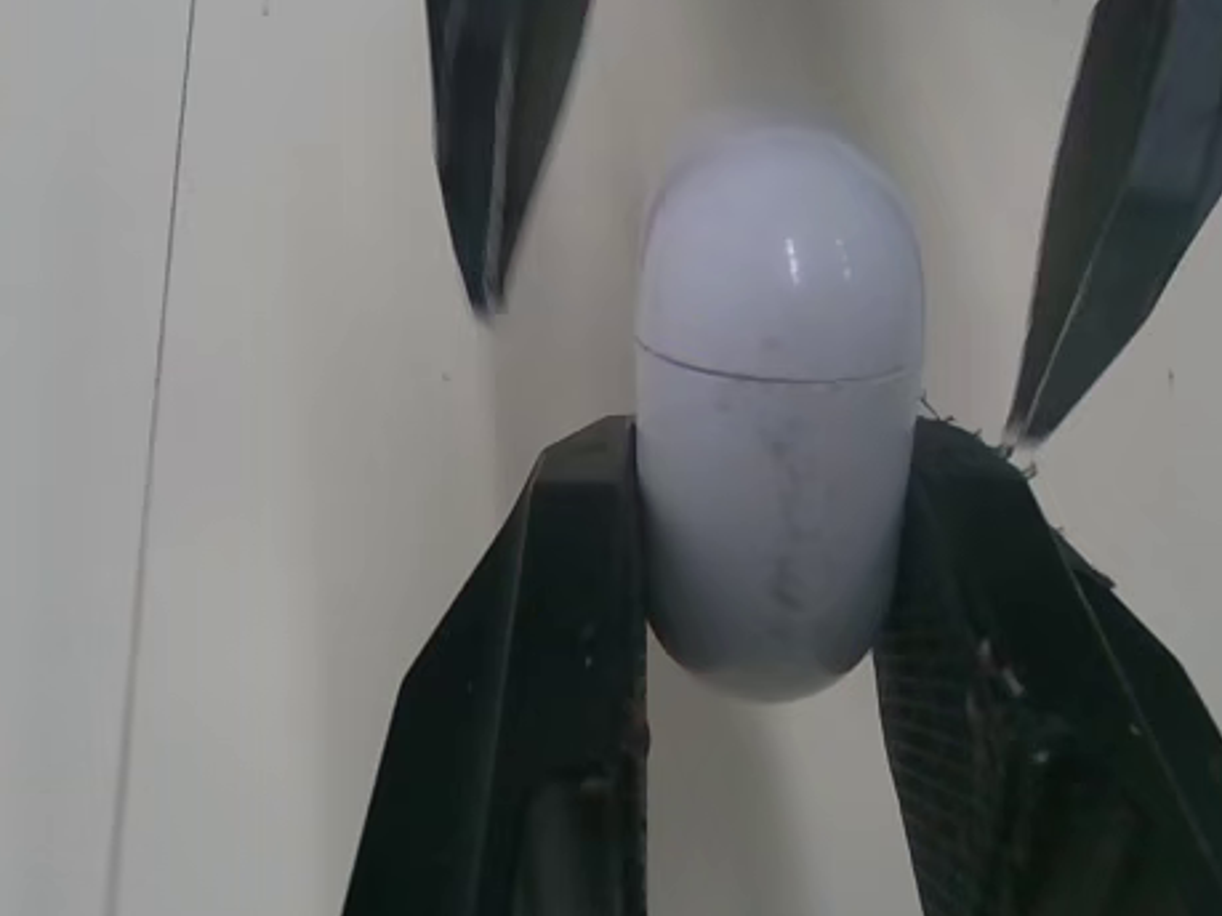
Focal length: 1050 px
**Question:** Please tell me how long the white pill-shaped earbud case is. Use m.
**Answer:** Tip to tip, the white pill-shaped earbud case measures about 0.042m.

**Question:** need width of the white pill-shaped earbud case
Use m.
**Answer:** A gripper closing on the white pill-shaped earbud case needs an opening of about 0.020m.

